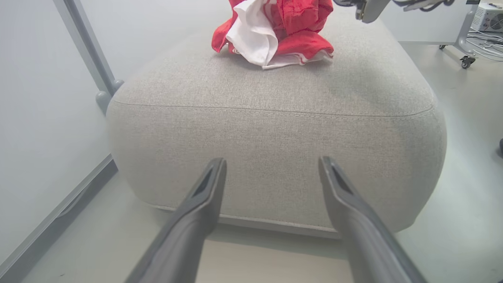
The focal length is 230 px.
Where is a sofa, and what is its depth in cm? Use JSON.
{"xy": [277, 146], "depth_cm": 32.0}
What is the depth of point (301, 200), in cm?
36.8
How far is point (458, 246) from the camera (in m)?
0.486
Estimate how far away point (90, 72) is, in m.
0.596
